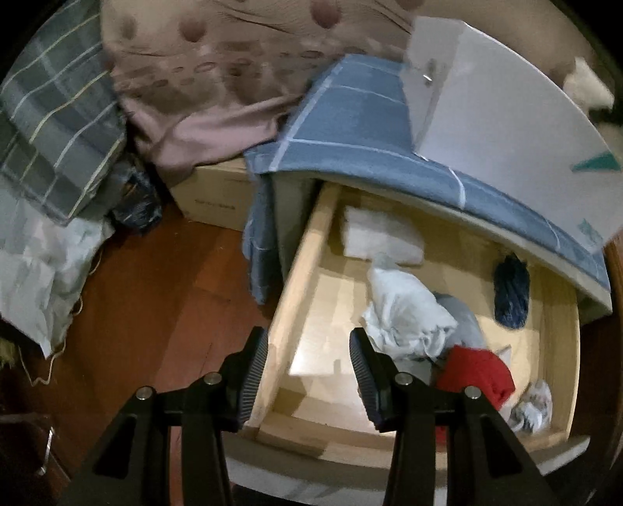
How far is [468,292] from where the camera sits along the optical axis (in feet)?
0.862

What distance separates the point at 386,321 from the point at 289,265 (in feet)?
0.447

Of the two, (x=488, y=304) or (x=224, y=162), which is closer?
(x=488, y=304)

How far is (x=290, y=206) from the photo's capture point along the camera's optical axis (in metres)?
0.202

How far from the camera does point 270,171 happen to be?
0.149 meters

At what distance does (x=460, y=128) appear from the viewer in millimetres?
122

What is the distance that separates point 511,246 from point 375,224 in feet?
0.465

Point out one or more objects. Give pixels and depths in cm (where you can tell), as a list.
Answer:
- red-brown floor [156,319]: 54.1 cm
- white box [498,117]
- crumpled white garment [405,315]: 19.3 cm
- cardboard box [218,191]: 51.5 cm
- dark blue roll [512,292]: 22.7 cm
- blue checked cloth [351,121]: 17.3 cm

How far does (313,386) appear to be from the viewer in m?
0.214

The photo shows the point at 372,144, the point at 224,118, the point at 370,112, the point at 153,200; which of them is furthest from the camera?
the point at 153,200

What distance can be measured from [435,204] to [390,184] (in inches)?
1.36

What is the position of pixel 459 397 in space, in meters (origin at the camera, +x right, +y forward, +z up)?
(0.054, 0.064, -0.047)

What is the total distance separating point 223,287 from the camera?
0.593 metres

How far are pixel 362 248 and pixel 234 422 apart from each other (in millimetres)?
216

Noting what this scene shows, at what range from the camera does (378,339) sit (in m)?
0.209

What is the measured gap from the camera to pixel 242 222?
0.622 metres

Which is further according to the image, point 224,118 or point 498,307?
point 224,118

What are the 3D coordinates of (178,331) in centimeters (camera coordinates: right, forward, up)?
(-33.0, 53.3, -16.4)
